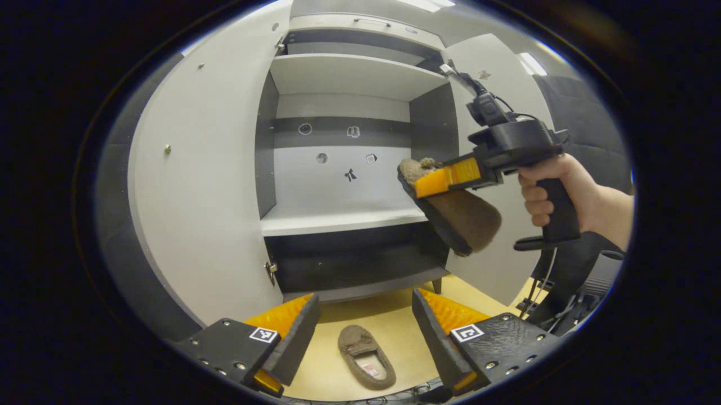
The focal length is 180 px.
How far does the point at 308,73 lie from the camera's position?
0.366 meters

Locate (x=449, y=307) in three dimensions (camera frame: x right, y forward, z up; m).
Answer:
(0.065, 0.100, -0.088)

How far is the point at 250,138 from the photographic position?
0.823 feet

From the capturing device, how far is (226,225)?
17.3 cm

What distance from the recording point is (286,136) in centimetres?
50.3

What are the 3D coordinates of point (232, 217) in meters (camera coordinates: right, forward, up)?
(-0.169, 0.191, -0.021)

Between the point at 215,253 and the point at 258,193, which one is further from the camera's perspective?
the point at 258,193

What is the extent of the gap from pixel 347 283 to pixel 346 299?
0.200 feet

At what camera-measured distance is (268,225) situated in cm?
33.2

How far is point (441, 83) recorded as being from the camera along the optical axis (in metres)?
0.401

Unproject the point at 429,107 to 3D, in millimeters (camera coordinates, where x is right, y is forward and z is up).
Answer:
(227, 488, 366)

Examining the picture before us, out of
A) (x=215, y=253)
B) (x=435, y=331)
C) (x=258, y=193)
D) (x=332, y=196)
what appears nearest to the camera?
(x=435, y=331)

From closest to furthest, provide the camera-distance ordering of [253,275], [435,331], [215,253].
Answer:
[435,331] → [215,253] → [253,275]

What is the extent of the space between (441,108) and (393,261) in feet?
1.855

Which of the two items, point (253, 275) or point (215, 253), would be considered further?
point (253, 275)

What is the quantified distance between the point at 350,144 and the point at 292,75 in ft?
1.086

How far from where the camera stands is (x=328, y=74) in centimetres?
38.6

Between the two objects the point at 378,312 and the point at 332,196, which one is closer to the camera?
the point at 378,312

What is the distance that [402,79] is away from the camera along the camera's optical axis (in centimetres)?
41.6

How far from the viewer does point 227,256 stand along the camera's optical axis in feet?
0.530

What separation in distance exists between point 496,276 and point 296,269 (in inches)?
21.53

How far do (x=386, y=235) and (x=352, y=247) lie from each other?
0.139m

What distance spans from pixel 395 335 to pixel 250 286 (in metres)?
0.376
